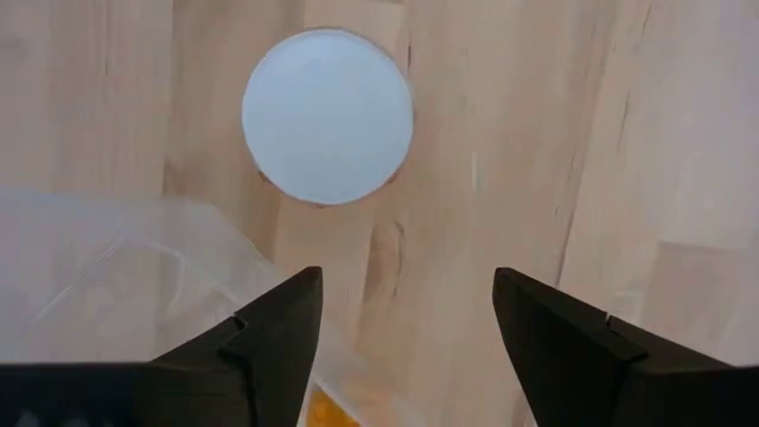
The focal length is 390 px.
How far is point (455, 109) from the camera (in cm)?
16.8
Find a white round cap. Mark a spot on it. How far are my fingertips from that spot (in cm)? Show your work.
Where the fingertips would meet: pixel (414, 282), depth ≈ 10.9 cm
White round cap: pixel (327, 104), depth ≈ 9.9 cm
Ahead = object depth − fingertip depth = 9.9 − 10.9 = -1.0 cm
Right of the fingertips ≈ -2.3 cm
Down from the fingertips ≈ -4.7 cm
Straight-line distance = √(ahead² + right² + down²) = √((-1.0)² + (-2.3)² + (-4.7)²) = 5.3 cm
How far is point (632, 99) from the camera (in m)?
0.17
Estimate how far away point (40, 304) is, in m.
0.17
